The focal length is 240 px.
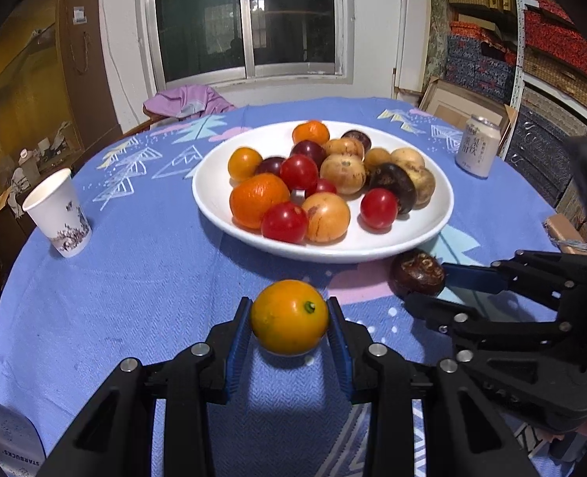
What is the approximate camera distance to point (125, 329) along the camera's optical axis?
135 mm

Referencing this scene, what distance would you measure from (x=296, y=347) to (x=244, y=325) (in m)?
0.025

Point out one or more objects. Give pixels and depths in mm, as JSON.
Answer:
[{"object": "wide white ceramic plate", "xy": [429, 230], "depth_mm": 154}, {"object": "small round orange citrus fruit", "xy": [289, 317], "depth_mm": 96}]

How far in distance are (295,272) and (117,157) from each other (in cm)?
43.6

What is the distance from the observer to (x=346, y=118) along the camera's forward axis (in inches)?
17.14

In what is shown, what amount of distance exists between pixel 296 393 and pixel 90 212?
0.334 m

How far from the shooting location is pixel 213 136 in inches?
14.97

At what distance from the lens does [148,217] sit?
0.229m

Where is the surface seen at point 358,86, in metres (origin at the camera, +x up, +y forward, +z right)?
(0.918, 1.211, 0.396)

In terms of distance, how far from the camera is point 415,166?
202 millimetres

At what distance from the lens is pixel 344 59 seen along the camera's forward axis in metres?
1.150

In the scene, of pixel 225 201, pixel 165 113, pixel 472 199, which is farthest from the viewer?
pixel 165 113

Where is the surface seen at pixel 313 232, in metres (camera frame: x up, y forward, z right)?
(0.005, 0.168, 0.014)

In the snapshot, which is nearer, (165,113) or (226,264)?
(226,264)

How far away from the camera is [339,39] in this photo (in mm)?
1061

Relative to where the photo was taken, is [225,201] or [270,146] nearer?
[225,201]

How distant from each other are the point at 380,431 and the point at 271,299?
0.070m

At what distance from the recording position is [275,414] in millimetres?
104
